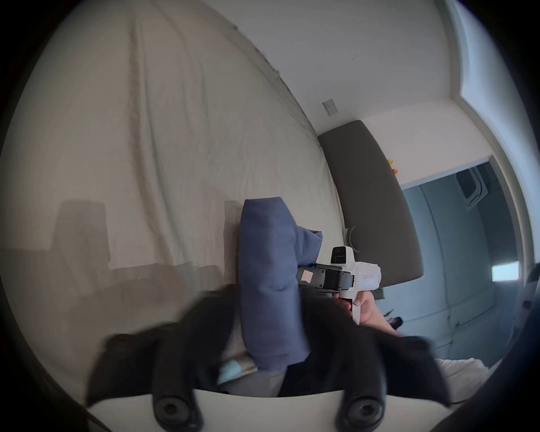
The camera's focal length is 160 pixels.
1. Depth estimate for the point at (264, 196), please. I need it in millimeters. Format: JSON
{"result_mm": 255}
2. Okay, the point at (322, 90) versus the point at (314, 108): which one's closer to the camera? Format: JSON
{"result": "point at (322, 90)"}
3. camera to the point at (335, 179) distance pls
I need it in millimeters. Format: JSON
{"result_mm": 1226}
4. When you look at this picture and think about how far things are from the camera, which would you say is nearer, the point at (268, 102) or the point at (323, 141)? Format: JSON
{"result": "point at (268, 102)"}
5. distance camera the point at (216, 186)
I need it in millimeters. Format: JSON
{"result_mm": 170}
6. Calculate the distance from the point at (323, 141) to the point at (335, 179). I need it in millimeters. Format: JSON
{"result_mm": 485}
